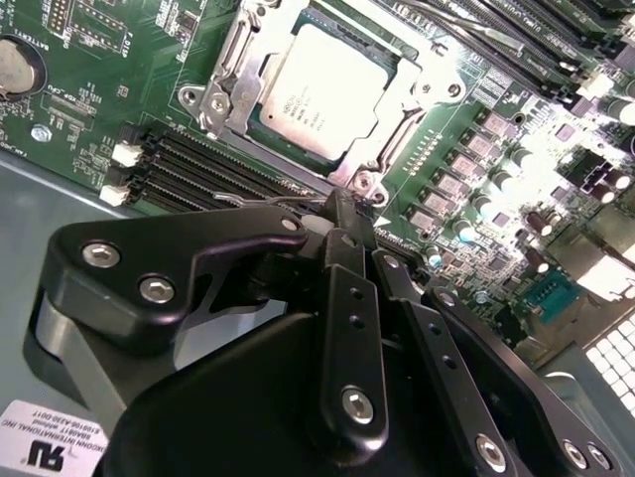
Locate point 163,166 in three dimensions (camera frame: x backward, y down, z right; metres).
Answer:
(-0.175, -0.031, -0.068)

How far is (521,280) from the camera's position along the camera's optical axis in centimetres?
21.0

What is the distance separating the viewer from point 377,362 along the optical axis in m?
0.075

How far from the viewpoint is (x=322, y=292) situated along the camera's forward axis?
0.305 feet

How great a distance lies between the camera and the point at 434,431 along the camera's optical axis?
0.233 ft

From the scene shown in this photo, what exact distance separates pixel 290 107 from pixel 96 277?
0.366 ft

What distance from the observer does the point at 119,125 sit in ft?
0.558

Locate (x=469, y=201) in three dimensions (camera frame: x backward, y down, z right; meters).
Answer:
(-0.187, -0.017, 0.073)

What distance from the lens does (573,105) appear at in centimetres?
14.6

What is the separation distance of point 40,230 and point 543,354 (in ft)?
0.860

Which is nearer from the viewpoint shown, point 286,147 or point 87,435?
point 87,435

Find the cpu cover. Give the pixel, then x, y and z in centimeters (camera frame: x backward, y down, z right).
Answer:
(234, 75), at (-15.3, -6.3, -3.2)

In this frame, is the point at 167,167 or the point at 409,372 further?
the point at 167,167

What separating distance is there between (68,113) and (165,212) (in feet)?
0.189

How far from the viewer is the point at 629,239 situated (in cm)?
16.9

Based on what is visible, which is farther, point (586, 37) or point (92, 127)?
point (92, 127)

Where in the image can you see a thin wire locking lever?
[249,203]

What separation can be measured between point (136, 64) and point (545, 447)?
7.17 inches

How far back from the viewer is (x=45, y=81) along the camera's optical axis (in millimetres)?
161
